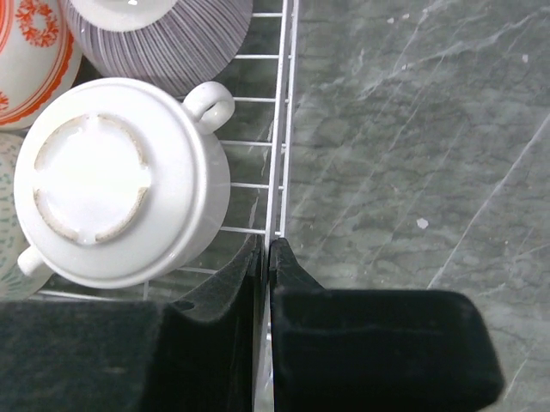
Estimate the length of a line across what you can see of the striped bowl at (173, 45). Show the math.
Physical span ≈ 8.6 cm
Opposite edges: (82, 48), (238, 48)
Span in pixels = 238 − 82 = 156 px
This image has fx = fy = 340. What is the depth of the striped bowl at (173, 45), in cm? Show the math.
Depth = focal length × physical span / span in pixels = 340 × 8.6 / 156 = 18.7 cm
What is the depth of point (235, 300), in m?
0.08
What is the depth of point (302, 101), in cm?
24.5
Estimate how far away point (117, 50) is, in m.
0.17
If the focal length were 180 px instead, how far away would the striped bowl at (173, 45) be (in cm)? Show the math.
Depth = focal length × physical span / span in pixels = 180 × 8.6 / 156 = 9.9 cm
